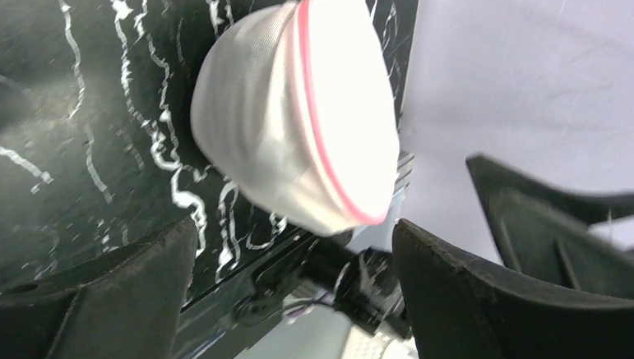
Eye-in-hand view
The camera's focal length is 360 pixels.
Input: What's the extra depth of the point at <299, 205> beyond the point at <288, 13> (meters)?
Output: Approx. 0.029 m.
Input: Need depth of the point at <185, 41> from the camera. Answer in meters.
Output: Approx. 0.233 m.
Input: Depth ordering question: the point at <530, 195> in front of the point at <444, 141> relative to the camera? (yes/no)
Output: Yes.
